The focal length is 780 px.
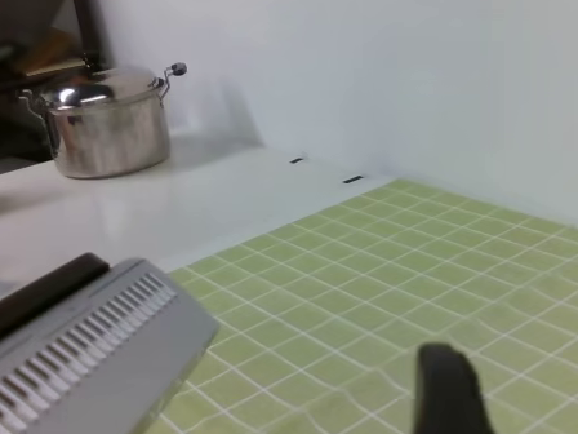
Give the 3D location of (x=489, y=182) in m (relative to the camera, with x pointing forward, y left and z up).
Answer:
(0.970, -0.248, 0.042)

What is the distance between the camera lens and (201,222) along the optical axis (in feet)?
3.440

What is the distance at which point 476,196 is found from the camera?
991mm

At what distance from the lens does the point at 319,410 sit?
61.3 centimetres

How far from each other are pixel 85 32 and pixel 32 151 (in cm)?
30.0

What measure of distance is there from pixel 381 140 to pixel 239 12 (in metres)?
0.364

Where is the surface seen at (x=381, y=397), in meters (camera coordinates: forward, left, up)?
(0.619, -0.073, -0.143)

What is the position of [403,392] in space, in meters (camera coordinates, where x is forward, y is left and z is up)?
(0.623, -0.091, -0.140)

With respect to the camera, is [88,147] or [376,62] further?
[88,147]

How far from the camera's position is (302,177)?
3.867 ft

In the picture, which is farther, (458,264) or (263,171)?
(263,171)

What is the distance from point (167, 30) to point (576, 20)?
0.899 meters

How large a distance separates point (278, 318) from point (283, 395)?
13.1 centimetres

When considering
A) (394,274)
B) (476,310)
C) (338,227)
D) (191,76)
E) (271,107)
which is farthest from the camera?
(191,76)

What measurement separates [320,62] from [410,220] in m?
0.332

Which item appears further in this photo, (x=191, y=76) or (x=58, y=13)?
(x=58, y=13)

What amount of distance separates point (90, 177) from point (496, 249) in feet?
2.343

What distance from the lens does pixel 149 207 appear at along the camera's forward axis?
1.127 metres

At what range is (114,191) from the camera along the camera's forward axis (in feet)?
3.959

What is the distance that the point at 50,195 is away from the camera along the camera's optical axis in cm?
122.6

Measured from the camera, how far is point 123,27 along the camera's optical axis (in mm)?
1670

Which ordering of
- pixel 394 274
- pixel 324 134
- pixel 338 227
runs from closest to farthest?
pixel 394 274
pixel 338 227
pixel 324 134

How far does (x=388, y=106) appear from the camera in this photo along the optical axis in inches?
42.31
